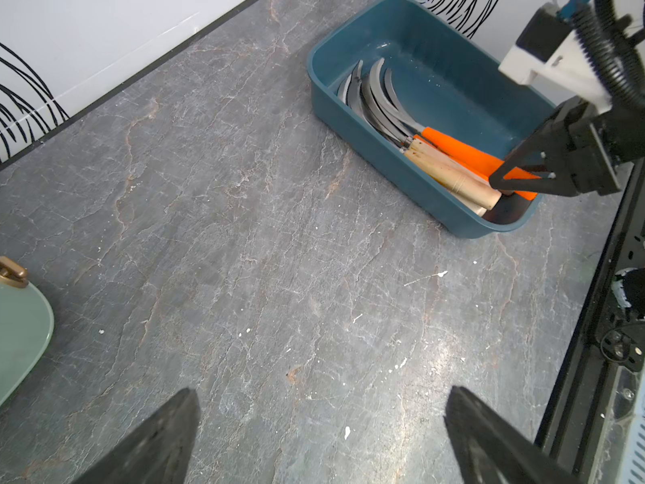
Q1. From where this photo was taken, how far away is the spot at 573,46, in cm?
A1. 21.3 cm

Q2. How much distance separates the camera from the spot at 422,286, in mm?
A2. 364 mm

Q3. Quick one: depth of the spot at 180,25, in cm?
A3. 44.6 cm

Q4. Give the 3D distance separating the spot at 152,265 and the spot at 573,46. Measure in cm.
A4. 45.0 cm

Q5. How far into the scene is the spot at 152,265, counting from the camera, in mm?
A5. 326 mm

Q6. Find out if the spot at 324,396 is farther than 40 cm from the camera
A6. no

